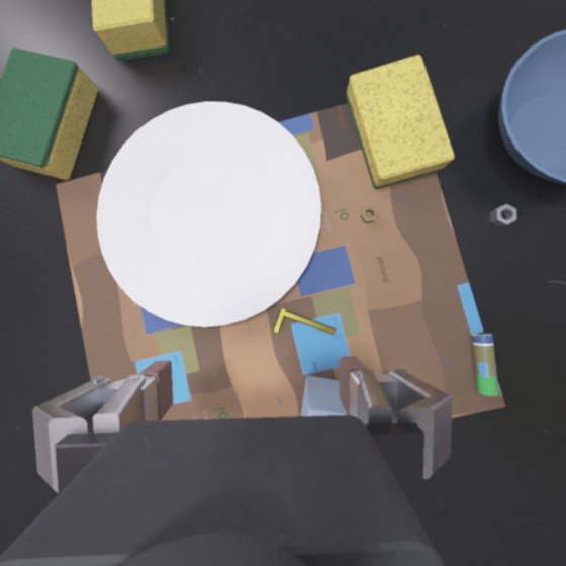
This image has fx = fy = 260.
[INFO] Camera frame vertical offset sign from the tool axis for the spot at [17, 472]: down
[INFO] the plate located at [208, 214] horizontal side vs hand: left
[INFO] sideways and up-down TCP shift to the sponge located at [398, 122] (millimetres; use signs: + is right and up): [117, 182]
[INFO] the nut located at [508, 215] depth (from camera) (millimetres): 237
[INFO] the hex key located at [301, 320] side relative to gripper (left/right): right
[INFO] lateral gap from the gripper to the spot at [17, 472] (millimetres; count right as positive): -244
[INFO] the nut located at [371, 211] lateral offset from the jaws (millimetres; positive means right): 100
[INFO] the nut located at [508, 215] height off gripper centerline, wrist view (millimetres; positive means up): 105
